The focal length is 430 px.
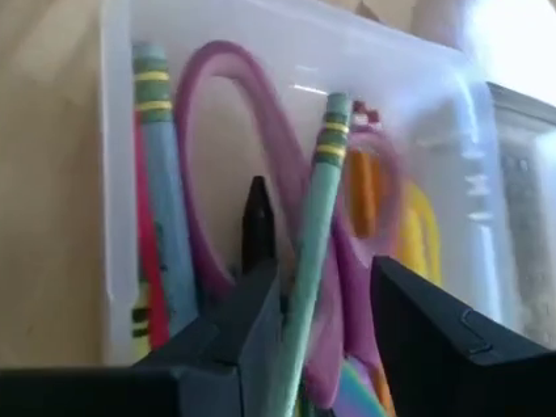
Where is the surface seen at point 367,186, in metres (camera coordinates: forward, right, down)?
(0.150, 0.032, -0.008)

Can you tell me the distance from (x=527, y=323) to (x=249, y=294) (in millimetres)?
207

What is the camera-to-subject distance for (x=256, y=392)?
70 mm

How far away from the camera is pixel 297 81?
0.150 meters

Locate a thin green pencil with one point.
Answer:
(312, 248)

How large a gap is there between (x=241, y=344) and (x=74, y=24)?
9.4 cm

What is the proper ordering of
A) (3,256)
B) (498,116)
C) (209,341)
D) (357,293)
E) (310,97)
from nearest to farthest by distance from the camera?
(209,341) < (3,256) < (357,293) < (310,97) < (498,116)

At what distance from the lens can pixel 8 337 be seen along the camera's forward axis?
0.093 metres

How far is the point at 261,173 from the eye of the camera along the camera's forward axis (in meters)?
0.137

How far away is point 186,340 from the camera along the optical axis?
0.212 feet

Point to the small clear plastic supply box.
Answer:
(287,55)

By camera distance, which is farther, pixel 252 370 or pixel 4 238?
pixel 4 238

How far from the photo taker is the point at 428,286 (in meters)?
0.084

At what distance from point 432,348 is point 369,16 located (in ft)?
0.507

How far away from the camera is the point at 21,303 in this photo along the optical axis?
0.311 ft

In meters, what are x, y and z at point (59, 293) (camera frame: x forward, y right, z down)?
(0.099, -0.051, 0.020)

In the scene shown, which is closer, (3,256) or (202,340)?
(202,340)

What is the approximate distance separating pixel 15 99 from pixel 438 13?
0.653ft

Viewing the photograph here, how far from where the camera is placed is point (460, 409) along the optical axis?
61 mm
